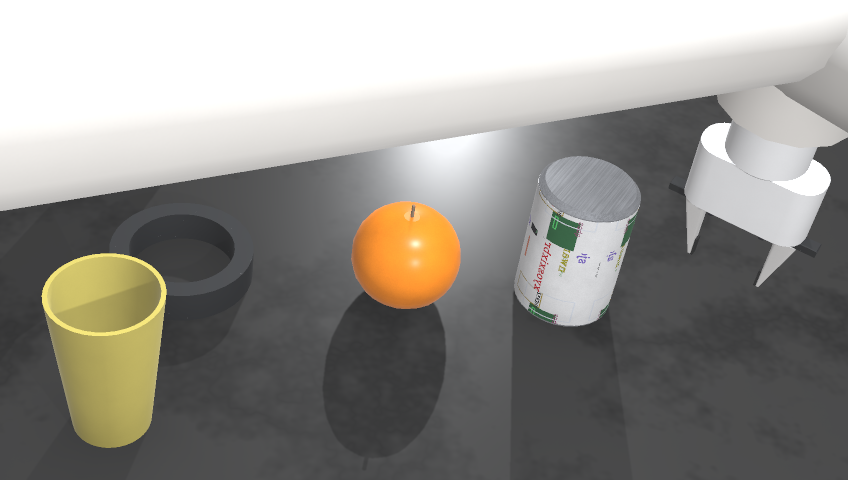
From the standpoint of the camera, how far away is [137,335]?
692 mm

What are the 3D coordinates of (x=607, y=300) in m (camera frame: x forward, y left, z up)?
(0.895, -0.137, -0.045)

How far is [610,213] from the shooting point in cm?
82.9

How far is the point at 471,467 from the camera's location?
783mm

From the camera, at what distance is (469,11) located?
0.39 meters

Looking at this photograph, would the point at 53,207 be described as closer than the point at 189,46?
No

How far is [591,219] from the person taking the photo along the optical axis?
2.710ft

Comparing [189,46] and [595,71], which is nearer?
[189,46]

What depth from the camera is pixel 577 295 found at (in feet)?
2.86

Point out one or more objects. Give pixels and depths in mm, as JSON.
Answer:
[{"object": "can", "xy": [576, 240], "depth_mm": 839}]

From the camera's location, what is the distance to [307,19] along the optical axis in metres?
0.34

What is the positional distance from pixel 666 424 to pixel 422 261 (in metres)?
0.20

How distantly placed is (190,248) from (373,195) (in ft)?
0.53

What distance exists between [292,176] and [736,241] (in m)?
0.38

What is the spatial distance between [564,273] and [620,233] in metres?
0.05

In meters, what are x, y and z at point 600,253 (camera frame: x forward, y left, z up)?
(0.847, -0.125, -0.010)

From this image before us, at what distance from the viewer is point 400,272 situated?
2.759ft

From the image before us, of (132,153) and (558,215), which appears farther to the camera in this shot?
(558,215)
